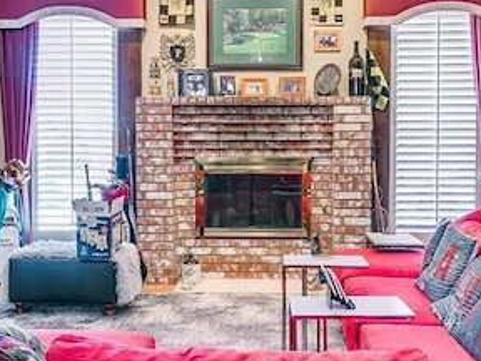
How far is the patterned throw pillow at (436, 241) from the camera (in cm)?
349.8
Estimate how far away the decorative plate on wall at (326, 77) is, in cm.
522.3
